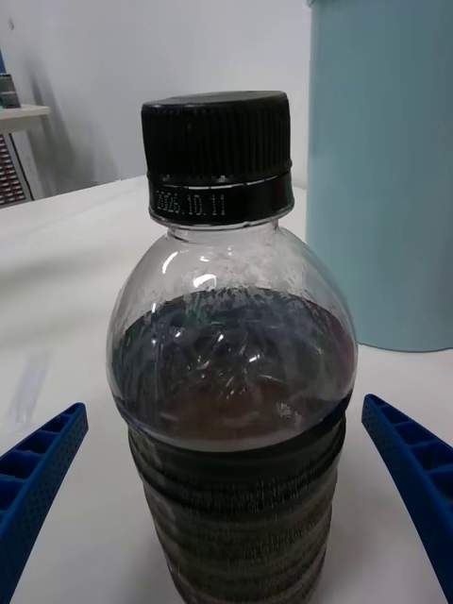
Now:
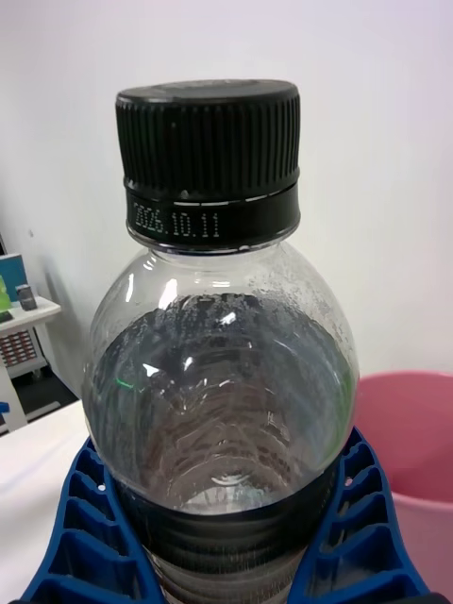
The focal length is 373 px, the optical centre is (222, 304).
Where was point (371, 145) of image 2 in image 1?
out of view
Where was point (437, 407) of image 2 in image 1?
out of view
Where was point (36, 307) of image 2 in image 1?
[18, 105]
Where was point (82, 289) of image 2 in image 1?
[77, 92]
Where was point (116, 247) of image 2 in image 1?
[126, 5]
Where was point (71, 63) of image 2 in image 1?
out of view
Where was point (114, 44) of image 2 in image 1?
out of view
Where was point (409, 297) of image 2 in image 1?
out of view
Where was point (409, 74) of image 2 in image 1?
out of view
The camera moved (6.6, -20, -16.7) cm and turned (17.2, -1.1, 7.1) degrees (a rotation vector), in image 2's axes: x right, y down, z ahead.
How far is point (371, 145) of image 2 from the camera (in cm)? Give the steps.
Match in image 1: out of view, so can't triangulate
Depth ≈ 45.6 cm
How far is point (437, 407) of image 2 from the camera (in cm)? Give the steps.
Match in image 1: out of view, so can't triangulate
Depth ≈ 34.4 cm
